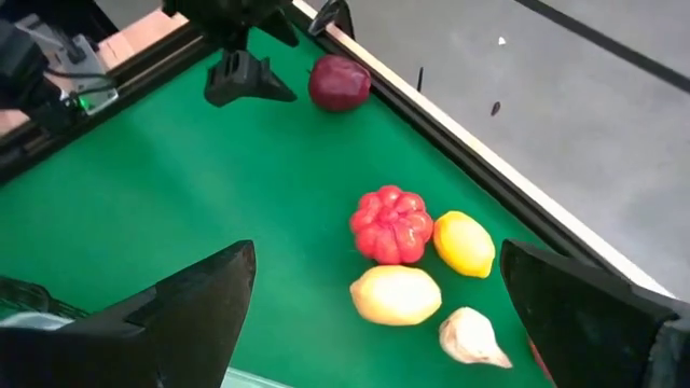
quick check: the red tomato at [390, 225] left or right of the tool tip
right
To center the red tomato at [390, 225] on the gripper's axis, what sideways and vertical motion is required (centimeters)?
2.8 centimeters to the right / 8.7 centimeters down
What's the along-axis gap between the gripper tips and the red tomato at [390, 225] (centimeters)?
20.5 centimeters
